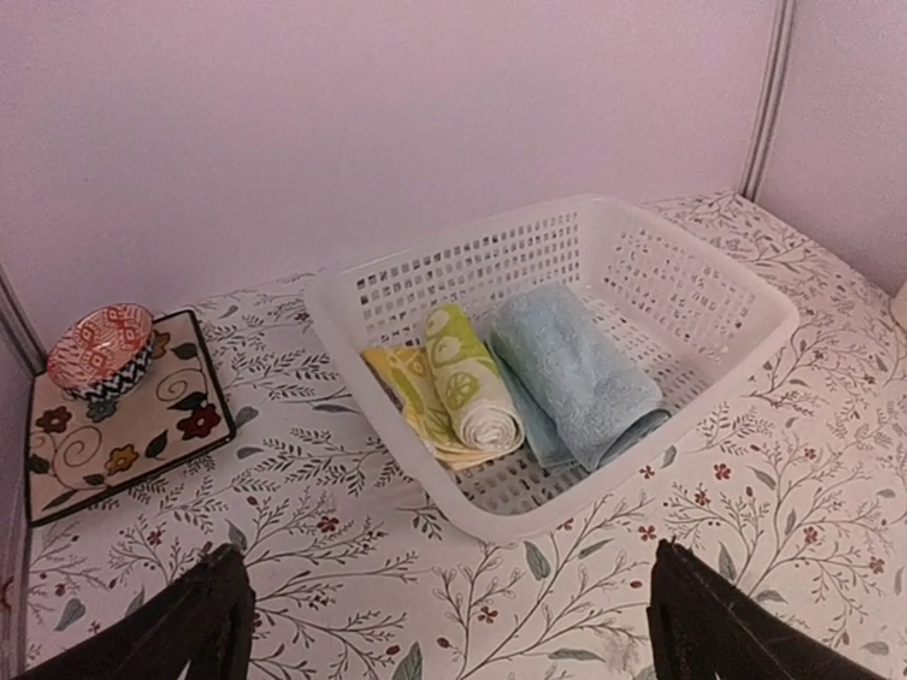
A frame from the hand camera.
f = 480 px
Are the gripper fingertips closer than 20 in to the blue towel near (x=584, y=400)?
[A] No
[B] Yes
[B]
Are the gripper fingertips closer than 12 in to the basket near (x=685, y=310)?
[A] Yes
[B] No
[B]
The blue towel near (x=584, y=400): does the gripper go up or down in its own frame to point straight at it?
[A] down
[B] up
[A]
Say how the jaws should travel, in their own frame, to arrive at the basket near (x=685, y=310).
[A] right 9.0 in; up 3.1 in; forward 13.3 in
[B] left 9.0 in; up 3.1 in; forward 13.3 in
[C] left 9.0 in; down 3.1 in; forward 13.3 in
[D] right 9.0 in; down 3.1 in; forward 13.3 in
[D]
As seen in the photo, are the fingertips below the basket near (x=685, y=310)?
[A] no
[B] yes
[B]
